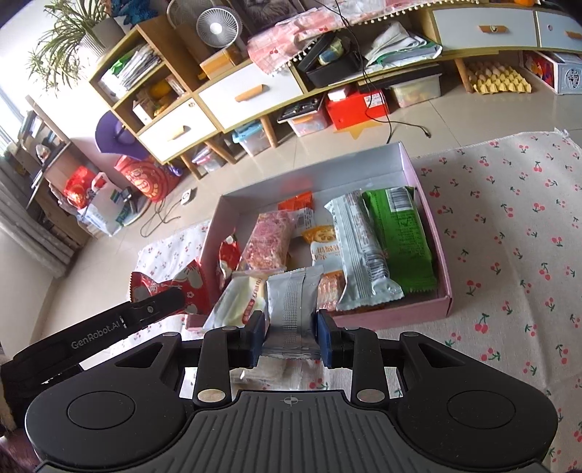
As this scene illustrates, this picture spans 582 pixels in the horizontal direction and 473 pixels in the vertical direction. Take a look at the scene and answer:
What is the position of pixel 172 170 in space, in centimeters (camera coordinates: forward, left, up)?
(130.8, 63.4, 42.8)

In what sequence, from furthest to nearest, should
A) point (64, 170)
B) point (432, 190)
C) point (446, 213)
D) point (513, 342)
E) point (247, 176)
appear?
point (64, 170)
point (247, 176)
point (432, 190)
point (446, 213)
point (513, 342)

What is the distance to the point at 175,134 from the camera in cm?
102.9

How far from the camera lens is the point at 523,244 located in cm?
19.3

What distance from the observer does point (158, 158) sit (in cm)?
114.3

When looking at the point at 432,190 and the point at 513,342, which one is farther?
the point at 432,190

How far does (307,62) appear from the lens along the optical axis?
761 mm

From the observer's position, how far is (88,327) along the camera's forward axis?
10.7 centimetres

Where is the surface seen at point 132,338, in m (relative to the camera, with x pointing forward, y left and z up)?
(0.373, 0.259, -0.141)

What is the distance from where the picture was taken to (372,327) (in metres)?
0.22

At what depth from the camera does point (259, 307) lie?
0.24 metres

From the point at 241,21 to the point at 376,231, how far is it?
1.01 metres

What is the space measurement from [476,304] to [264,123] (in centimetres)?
104.1

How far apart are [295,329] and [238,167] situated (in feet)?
3.83

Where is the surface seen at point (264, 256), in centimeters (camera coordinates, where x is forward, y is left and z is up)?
(26.4, 2.6, -0.5)

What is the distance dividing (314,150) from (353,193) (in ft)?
2.61

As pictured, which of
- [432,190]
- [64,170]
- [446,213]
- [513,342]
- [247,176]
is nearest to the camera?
[513,342]

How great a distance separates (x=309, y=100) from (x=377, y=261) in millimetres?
937

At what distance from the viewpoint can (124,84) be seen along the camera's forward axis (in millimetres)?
808

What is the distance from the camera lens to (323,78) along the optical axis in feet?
2.66

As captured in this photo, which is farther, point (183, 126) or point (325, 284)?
point (183, 126)

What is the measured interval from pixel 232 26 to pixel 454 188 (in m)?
0.99
